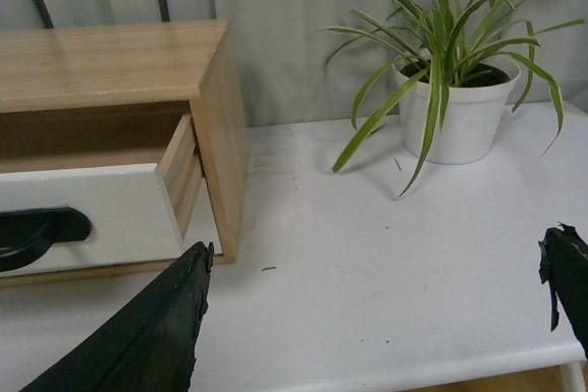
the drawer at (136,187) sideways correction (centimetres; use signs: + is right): -13.5
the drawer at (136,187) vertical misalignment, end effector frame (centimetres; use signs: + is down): 8.6
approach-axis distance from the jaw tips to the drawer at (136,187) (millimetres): 145
